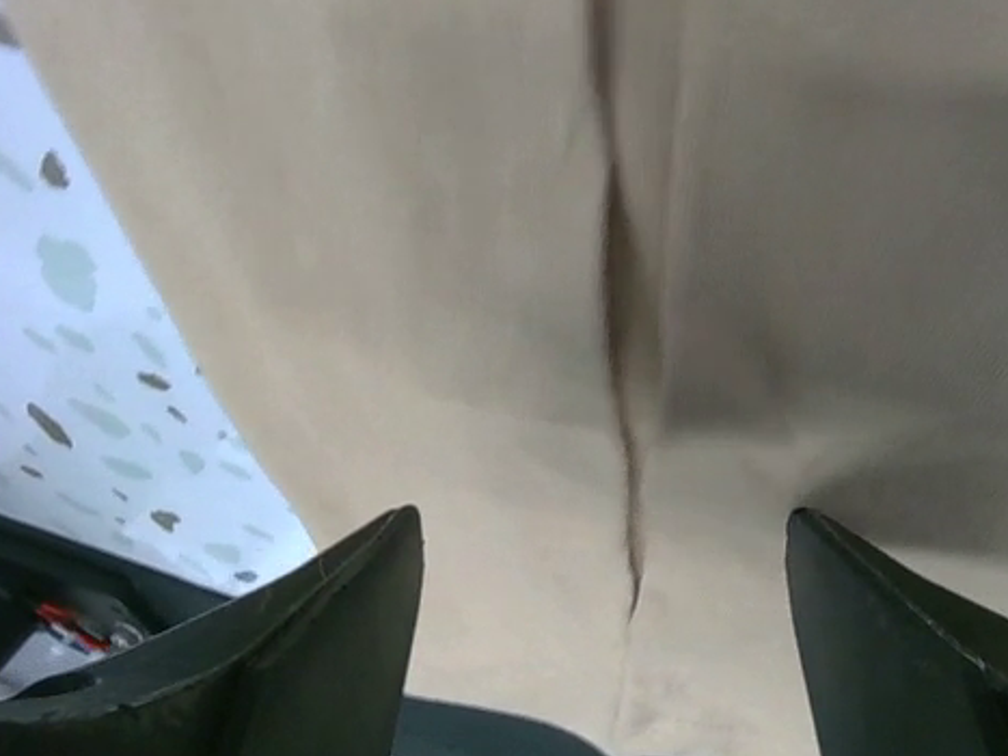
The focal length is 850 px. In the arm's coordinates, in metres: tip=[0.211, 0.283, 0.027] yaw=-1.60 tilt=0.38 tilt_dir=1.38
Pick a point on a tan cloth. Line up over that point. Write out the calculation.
Tan cloth: pixel (946, 152)
Spot straight below the gripper: (644, 443)
Offset right in the picture ≈ 0.038 m
Offset up in the picture ≈ 0.070 m
Picture right, in the arm's axes = (cos(yaw), sin(yaw)) = (cos(-1.60), sin(-1.60)) = (-0.029, -1.000)
Picture up, in the arm's axes = (-sin(yaw), cos(yaw)) = (1.000, -0.029)
Move = offset right * picture right + offset up * picture up = 0.038 * (-0.029, -1.000) + 0.070 * (1.000, -0.029) = (0.069, -0.040) m
New position = tip + move = (0.211, 0.283) + (0.069, -0.040) = (0.280, 0.243) m
Length of the move = sqrt(0.069^2 + (-0.040)^2) = 0.080 m
Lined up already (within 0.02 m)? 0.080 >= 0.02, so no
